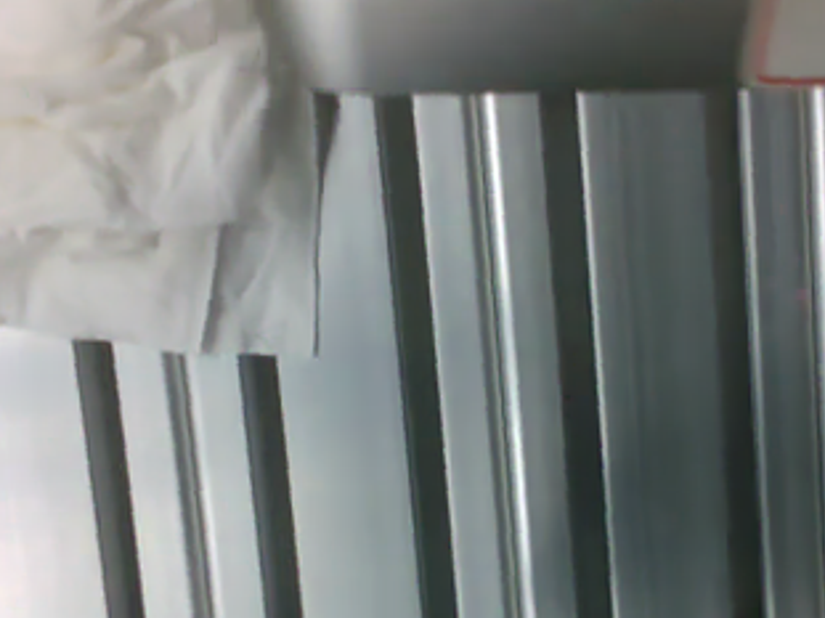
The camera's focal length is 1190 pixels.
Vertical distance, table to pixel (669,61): 18 centimetres
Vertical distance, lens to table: 30 centimetres
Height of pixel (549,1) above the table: 19 centimetres
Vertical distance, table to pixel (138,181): 2 centimetres
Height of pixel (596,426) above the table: 0 centimetres
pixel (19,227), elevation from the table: 2 centimetres
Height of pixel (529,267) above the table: 0 centimetres
